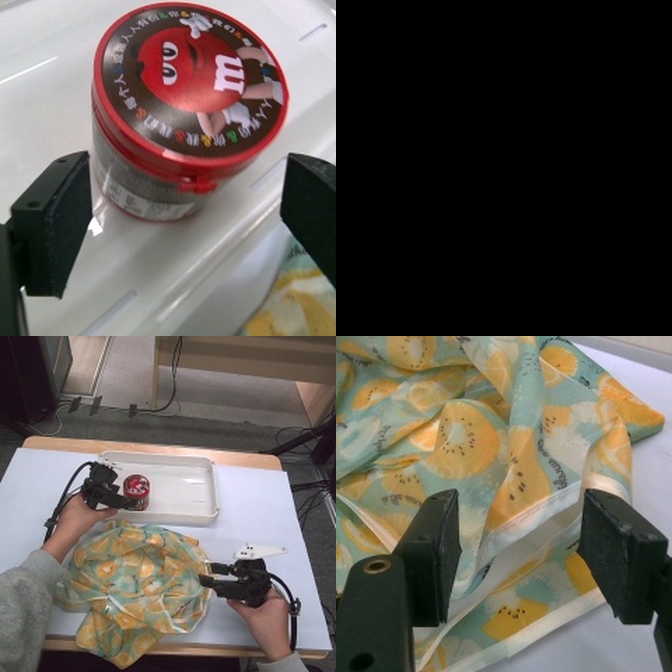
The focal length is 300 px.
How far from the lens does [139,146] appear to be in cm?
9.3

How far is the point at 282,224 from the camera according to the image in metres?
0.167

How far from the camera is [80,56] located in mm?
186

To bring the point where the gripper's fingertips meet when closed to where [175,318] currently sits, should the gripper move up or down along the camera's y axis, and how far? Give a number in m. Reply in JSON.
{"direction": "down", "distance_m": 0.063}

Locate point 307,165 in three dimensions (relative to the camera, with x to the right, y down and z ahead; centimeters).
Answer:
(4.1, -0.1, 9.1)

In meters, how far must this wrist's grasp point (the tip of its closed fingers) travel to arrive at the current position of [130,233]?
0.051

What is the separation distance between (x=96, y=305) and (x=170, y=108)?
9.5 centimetres

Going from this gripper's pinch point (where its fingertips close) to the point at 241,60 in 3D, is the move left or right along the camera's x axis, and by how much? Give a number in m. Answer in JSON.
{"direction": "right", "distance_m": 0.020}

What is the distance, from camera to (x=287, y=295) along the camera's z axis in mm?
133

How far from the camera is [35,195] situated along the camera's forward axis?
0.240 feet

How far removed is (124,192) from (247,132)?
5.5cm

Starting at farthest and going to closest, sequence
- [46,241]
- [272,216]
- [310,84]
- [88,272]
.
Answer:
[310,84]
[272,216]
[88,272]
[46,241]

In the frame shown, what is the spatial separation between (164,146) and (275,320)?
83 millimetres

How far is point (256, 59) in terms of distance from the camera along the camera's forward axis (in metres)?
0.112

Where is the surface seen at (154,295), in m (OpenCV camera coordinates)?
(-0.006, 0.060, 0.141)

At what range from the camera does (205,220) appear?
16.0 centimetres

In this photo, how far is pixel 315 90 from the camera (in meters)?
0.211

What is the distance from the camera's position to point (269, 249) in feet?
0.528

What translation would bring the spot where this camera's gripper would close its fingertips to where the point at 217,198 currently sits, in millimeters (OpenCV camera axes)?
(21, 10, 54)

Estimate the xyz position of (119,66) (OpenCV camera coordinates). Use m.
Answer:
(-0.016, -0.034, 0.101)

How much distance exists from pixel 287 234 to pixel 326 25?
0.575 feet

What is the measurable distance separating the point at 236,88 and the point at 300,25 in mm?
172

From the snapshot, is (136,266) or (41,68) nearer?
(136,266)

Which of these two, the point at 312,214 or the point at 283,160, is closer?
the point at 312,214

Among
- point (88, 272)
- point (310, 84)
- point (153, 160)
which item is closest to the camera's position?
point (153, 160)

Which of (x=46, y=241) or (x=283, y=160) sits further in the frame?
(x=283, y=160)
